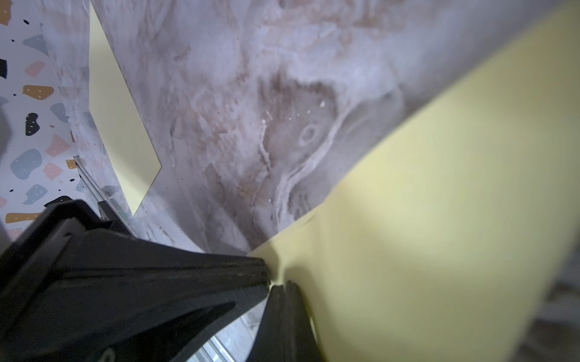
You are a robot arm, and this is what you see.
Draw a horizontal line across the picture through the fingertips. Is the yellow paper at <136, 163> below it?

no

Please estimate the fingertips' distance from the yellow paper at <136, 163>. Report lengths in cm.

18.9 cm

